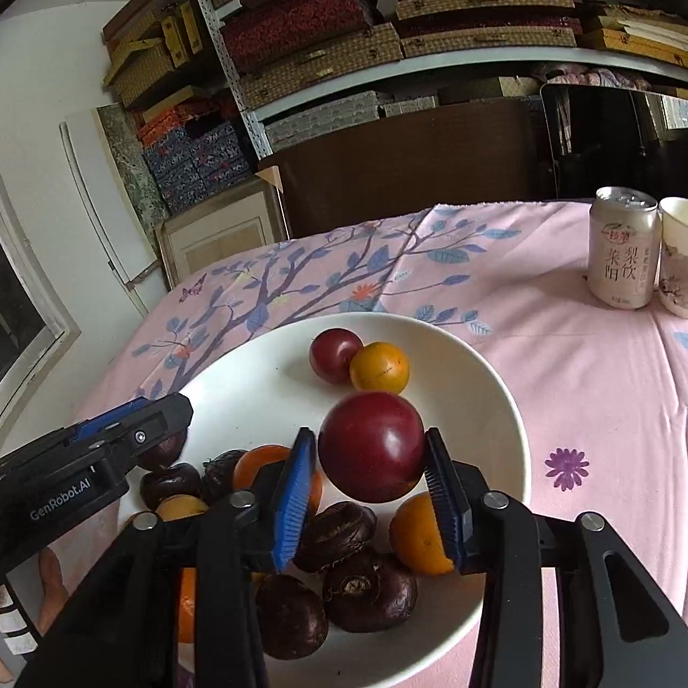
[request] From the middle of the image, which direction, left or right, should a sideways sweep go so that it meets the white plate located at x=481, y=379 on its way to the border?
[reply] right
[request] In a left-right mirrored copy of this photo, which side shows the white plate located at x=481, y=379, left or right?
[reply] left
